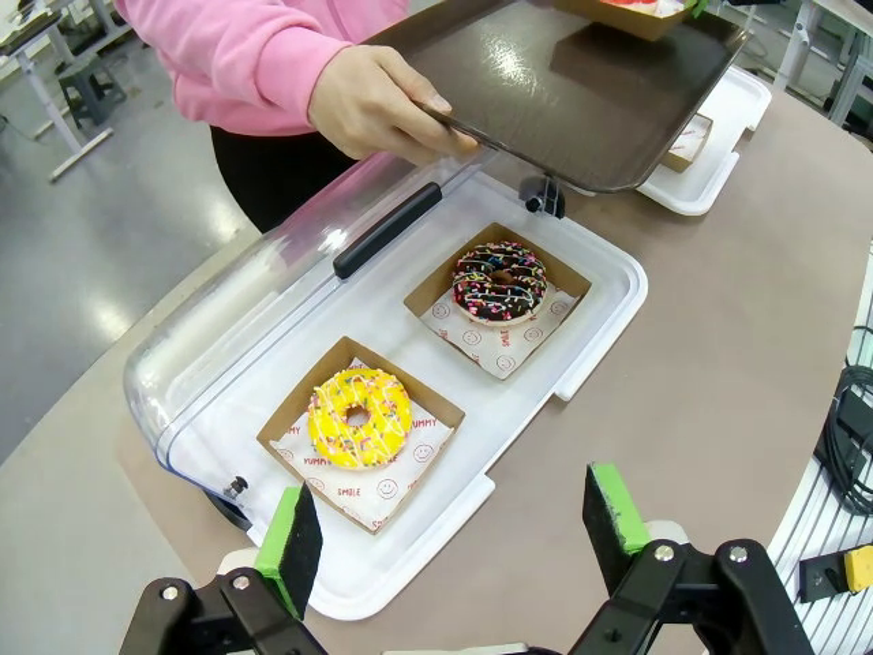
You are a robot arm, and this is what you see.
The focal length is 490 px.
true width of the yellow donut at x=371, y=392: 9.1cm.
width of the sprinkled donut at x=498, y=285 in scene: 9.1cm.
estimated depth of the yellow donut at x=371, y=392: 42.9cm.
